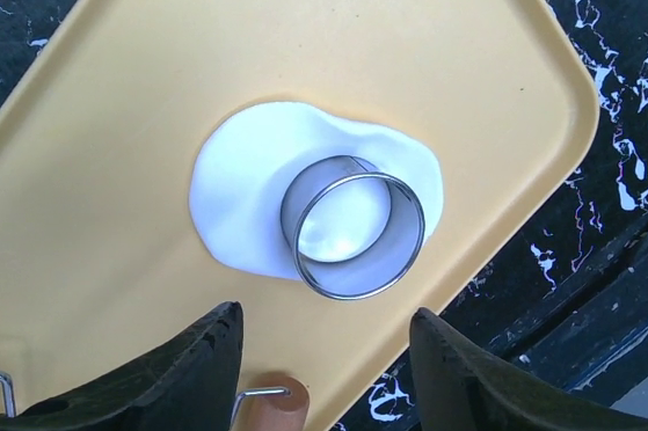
What is the depth gap between the gripper fingertips and the yellow tray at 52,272, along the approach direction only, in cm?
Answer:
For the fingertips to be even with the yellow tray, the arm must advance 4.9 cm.
Relative to my gripper, is the wooden roller at 277,415 on the left or the right?
Answer:
In this image, the wooden roller at 277,415 sits on the gripper's left.
Estimate how far the yellow tray sits to the left or right of the gripper tips. Give it in cm.
Answer:
The lateral offset of the yellow tray from the gripper fingertips is 11.8 cm left.
How far must the jaws travel forward to reach the level of the wooden roller at 277,415, in cm?
Answer:
Along the tool axis, the wooden roller at 277,415 sits beyond the tool tip by 1.7 cm.
